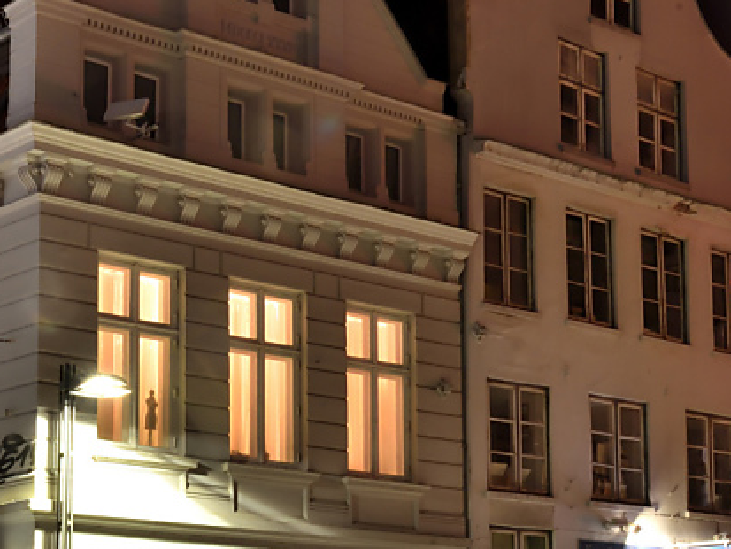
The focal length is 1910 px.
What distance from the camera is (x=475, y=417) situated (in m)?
27.4

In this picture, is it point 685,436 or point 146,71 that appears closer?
point 146,71

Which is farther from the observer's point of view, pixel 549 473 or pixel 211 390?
pixel 549 473

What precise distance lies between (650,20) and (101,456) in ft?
45.1

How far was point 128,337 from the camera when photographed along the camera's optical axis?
23.3m

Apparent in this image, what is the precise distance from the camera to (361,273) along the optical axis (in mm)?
26158

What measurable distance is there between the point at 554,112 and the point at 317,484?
781 centimetres

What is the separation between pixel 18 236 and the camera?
74.0 ft

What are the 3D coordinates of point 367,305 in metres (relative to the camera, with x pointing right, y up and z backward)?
(0.02, -0.42, -26.23)

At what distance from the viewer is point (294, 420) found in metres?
25.2

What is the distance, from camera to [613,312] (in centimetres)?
3005

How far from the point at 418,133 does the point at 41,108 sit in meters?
6.79

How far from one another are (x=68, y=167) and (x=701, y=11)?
15634 mm

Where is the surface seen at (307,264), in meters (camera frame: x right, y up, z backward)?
(-0.78, 0.13, -25.40)

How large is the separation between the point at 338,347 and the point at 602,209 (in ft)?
20.8

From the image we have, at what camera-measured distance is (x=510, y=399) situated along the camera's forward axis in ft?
92.7

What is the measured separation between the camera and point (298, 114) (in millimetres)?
25848

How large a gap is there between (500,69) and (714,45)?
566cm

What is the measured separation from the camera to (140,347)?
2346 centimetres

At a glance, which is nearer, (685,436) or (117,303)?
(117,303)

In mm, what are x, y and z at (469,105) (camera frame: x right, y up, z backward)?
(1526, 2482, -28147)
